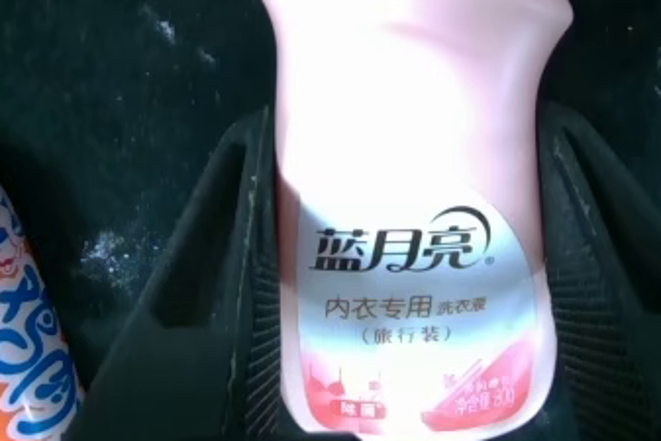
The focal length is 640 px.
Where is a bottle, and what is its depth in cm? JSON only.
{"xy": [414, 0], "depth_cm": 9.2}
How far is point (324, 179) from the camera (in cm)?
9.9
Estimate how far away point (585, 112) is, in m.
0.13
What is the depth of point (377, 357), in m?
0.10
